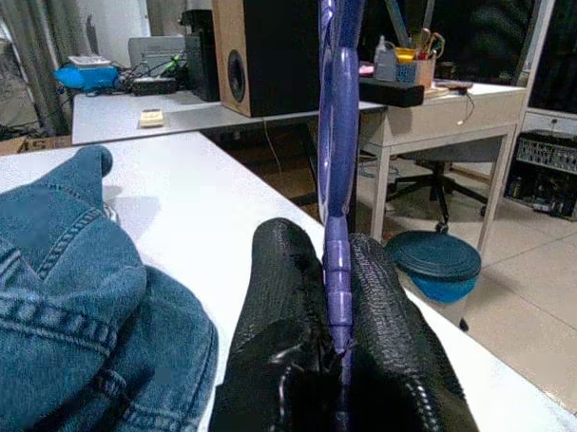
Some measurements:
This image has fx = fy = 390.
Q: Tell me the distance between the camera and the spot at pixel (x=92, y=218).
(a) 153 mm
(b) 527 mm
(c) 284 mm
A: (c)
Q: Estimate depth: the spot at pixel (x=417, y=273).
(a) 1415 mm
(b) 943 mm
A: (b)
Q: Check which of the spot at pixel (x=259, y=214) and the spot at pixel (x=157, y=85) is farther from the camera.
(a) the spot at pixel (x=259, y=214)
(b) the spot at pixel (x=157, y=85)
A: (b)
